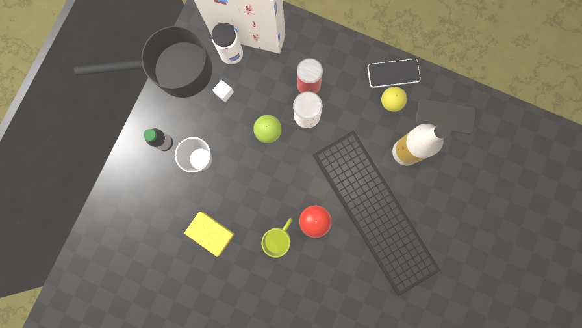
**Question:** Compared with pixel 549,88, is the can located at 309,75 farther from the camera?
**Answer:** no

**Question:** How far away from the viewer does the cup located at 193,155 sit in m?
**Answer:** 1.15

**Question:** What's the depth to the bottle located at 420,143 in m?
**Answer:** 0.93

